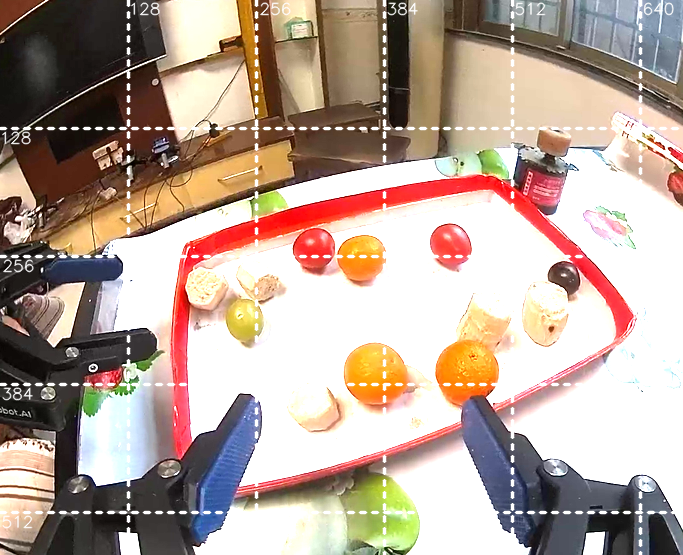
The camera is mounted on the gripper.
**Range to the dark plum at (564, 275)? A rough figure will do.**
0.22 metres

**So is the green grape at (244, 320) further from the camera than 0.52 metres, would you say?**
No

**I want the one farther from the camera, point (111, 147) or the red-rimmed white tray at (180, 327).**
Point (111, 147)

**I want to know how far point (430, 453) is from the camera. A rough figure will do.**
0.16 metres

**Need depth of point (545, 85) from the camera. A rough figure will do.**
1.18 metres

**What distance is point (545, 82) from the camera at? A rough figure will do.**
1.17 metres

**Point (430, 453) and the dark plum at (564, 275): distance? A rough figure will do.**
0.17 metres

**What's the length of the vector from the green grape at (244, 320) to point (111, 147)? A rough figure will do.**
2.06 metres

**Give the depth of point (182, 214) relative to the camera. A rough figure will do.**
1.65 metres

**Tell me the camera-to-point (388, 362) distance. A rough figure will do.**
0.17 metres

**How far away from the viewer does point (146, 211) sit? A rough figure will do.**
1.54 metres

